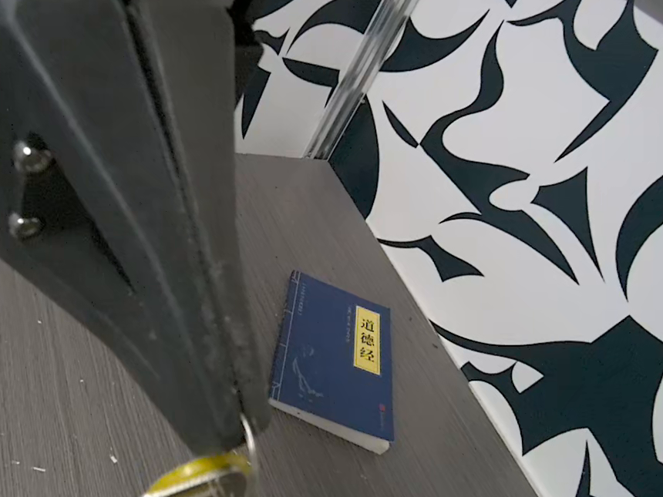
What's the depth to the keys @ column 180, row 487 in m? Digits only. 0.095
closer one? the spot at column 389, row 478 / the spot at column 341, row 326 spot at column 389, row 478
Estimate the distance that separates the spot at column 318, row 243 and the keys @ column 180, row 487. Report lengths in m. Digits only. 0.630
